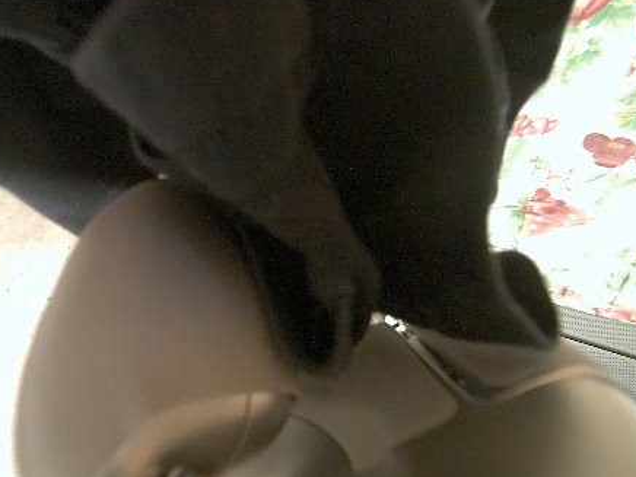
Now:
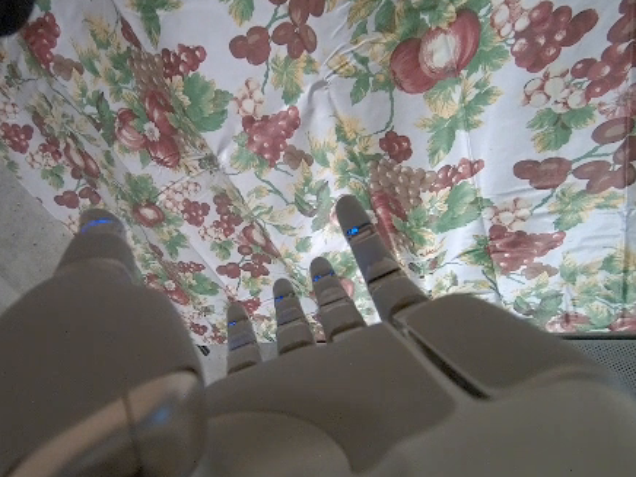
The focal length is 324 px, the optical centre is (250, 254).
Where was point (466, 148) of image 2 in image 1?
[550, 103]
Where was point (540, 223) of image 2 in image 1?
[582, 198]
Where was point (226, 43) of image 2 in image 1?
out of view
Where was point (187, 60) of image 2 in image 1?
out of view
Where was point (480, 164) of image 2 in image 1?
[556, 124]
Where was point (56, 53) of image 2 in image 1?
out of view
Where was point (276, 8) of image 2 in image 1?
out of view
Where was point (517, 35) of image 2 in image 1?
out of view
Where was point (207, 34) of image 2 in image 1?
out of view
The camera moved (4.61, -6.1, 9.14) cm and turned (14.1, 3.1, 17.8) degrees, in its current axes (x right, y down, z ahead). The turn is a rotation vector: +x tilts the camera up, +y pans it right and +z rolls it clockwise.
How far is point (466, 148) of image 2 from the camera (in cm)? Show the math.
Same point in image 1: (550, 103)
Lens distortion: small, but non-square pixels can throw off triangulation
Depth by eye ≈ 41.9 cm
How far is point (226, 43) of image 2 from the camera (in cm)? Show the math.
Same point in image 1: out of view, so can't triangulate
Depth by eye ≈ 45.1 cm
